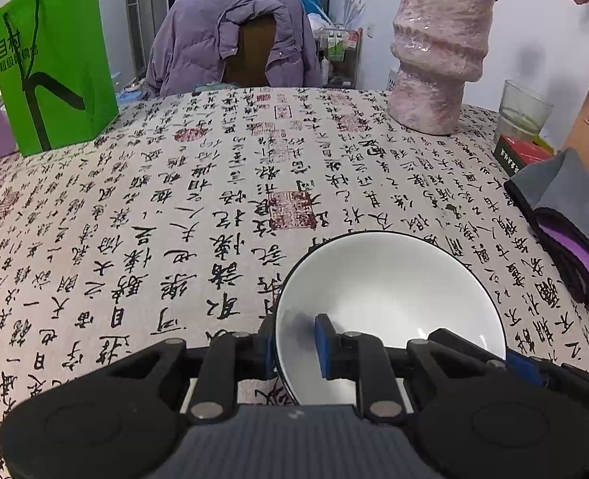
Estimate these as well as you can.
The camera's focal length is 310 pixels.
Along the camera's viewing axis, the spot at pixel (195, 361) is 0.089m out.
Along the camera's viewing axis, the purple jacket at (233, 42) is 0.847m out.
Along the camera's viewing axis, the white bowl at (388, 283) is 0.169m out.
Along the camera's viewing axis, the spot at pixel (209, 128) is 0.377m out.
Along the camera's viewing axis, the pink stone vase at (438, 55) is 0.302m out.
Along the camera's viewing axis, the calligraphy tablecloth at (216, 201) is 0.273m out.
